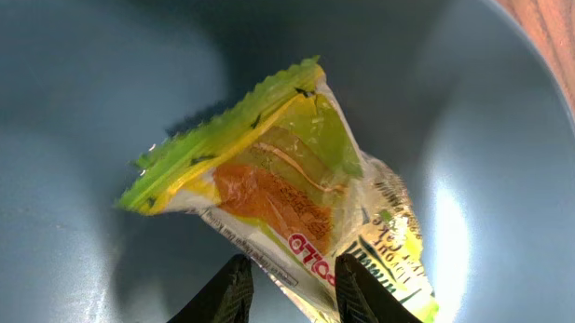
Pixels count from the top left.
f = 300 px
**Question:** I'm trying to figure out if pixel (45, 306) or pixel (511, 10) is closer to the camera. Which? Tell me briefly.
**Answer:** Pixel (45, 306), I think.

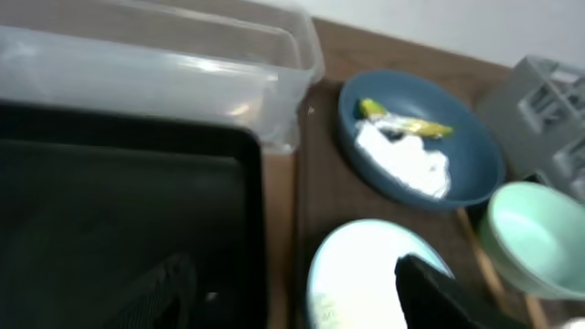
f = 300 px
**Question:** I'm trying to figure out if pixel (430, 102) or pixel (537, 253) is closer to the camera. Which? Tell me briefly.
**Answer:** Pixel (537, 253), I think.

